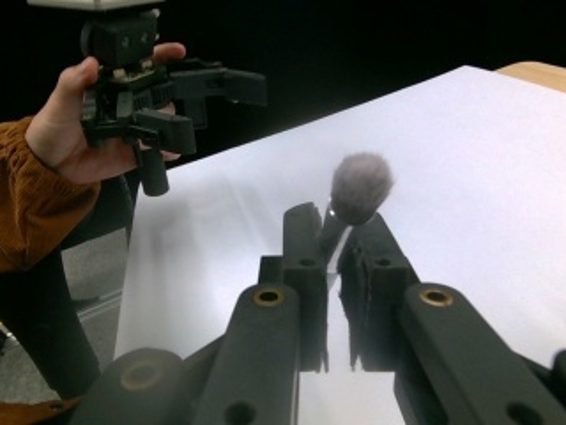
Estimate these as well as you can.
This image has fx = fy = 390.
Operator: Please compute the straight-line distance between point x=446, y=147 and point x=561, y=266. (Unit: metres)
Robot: 0.180
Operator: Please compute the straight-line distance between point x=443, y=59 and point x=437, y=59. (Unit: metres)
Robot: 0.015
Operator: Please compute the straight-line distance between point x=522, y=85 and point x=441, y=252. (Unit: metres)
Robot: 0.302
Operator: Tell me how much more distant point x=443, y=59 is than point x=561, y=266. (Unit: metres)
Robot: 0.642
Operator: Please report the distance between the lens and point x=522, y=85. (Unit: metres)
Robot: 0.450
